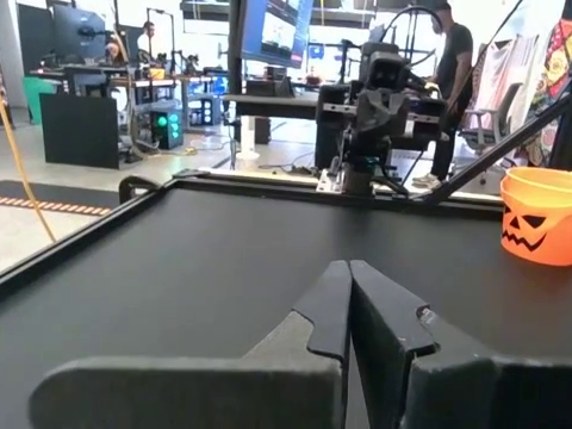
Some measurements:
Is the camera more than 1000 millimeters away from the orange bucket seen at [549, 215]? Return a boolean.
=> False
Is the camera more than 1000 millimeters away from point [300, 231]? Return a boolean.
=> False
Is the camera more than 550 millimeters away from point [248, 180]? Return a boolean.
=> True
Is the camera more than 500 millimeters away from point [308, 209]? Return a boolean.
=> True
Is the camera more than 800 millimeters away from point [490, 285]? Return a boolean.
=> False
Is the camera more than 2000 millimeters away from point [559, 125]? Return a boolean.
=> False
